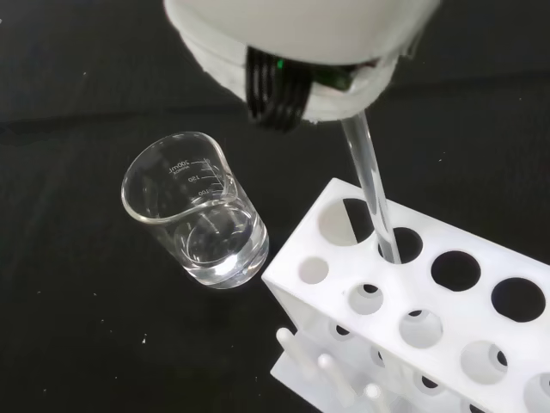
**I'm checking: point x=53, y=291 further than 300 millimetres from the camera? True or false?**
true

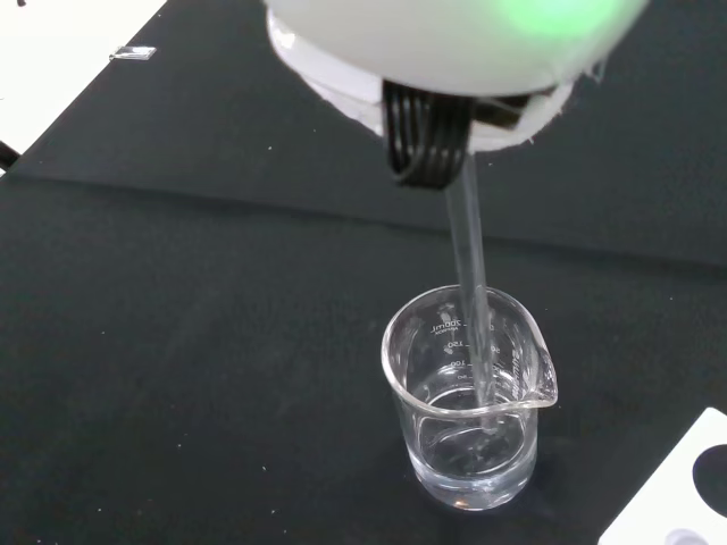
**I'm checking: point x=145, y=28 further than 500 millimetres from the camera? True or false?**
true

